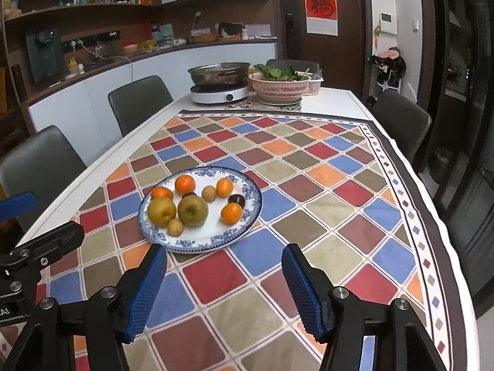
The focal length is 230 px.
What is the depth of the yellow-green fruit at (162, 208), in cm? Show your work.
Real size ≈ 4.8 cm
Opposite edges: (151, 222), (171, 199)
Apparent size = sqrt((171 - 151)^2 + (222 - 199)^2) = 30 px
Depth = focal length * real size / apparent size = 230 * 4.8 / 30 = 36.8 cm
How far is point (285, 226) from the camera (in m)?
0.346
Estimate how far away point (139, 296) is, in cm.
7.9
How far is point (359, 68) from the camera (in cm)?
184.4
